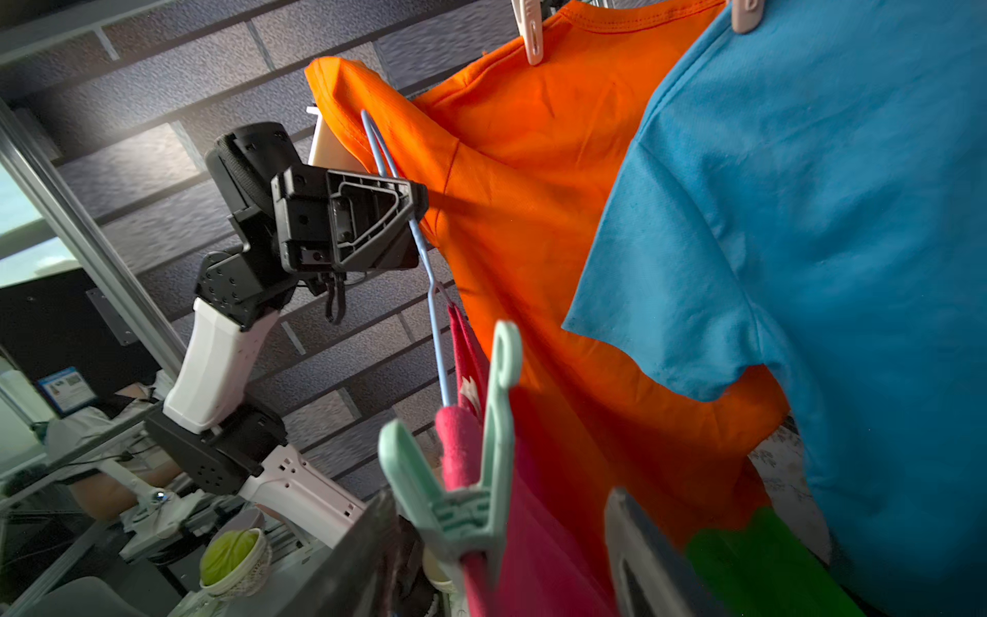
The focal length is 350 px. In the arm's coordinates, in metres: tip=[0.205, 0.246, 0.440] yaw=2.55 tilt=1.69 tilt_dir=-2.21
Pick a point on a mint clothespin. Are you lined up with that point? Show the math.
Mint clothespin: pixel (486, 484)
Going straight down, the gripper lands at: (500, 508)
Error right in the picture ≈ 0.000 m
Error up in the picture ≈ 0.000 m
Picture right, in the arm's axes = (cos(yaw), sin(yaw)) = (cos(2.55), sin(2.55)) = (-0.830, 0.558)
Picture up, in the arm's axes = (-sin(yaw), cos(yaw)) = (-0.558, -0.830)
Move = error right · picture right + error up · picture up = 0.000 · (-0.830, 0.558) + 0.000 · (-0.558, -0.830) = (0.000, 0.000) m
Goal = tip + move = (0.205, 0.246) + (0.000, 0.000) = (0.205, 0.246) m
Distance to move = √(0.000² + 0.000²) = 0.000 m
Lined up (within 0.02 m)? 0.000 < 0.02, so yes
